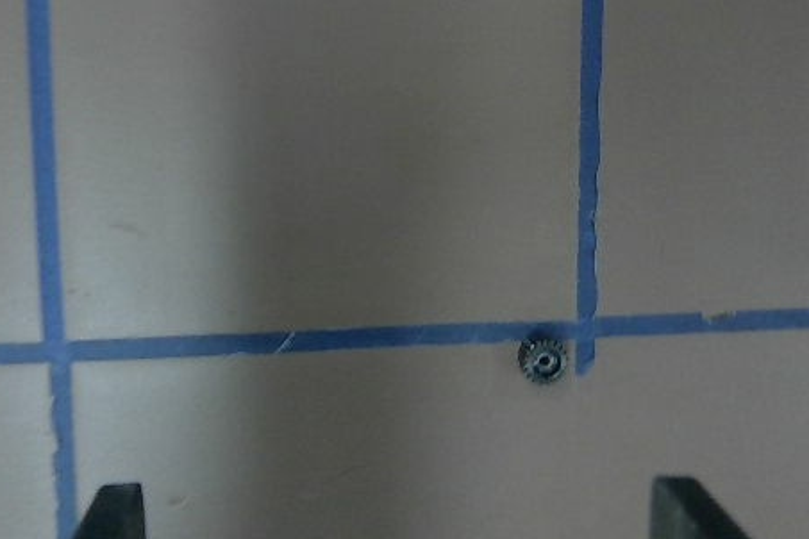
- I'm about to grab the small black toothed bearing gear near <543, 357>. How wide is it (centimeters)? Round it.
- Around 2 cm, I'd say.
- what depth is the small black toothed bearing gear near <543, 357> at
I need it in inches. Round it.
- Looks like 15 in.
